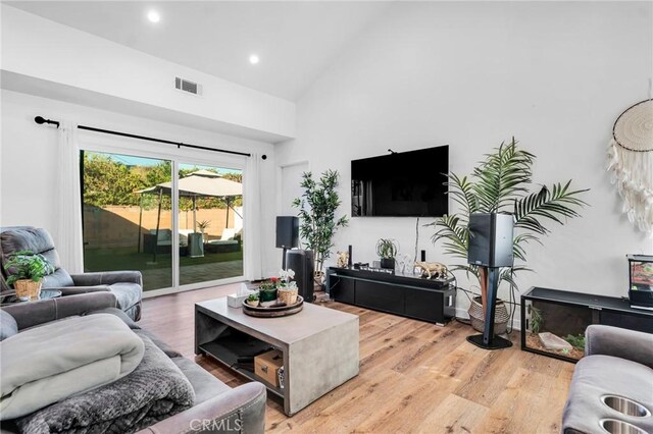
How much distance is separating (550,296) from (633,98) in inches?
70.0

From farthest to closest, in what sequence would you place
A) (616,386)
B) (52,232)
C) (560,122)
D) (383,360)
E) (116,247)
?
(116,247), (52,232), (560,122), (383,360), (616,386)

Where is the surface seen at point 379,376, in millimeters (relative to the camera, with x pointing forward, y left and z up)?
(2240, -365, -1108)

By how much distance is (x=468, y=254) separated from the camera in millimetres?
2846

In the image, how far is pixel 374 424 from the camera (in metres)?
1.74

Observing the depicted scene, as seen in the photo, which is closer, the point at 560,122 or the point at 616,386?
the point at 616,386

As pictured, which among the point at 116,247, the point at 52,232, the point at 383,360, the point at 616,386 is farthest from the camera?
the point at 116,247

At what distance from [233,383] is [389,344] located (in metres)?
1.33

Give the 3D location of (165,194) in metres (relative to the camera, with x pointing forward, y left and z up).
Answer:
(4.62, 2.30, 0.33)

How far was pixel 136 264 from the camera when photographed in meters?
4.42

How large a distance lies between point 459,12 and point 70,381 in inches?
173

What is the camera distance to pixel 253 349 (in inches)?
95.9

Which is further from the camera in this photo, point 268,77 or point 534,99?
point 268,77

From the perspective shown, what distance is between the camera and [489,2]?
337 cm

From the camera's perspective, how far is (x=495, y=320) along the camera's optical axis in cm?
304

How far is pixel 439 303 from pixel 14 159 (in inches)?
182

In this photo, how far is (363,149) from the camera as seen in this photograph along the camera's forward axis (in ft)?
14.7

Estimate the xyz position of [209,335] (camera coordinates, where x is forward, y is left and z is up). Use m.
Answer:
(2.58, 0.93, -0.95)

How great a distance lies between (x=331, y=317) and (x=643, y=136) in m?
2.86

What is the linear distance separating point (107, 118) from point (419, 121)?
150 inches

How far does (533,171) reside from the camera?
313 cm

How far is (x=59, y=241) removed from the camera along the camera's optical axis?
11.5ft

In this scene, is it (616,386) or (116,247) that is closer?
(616,386)
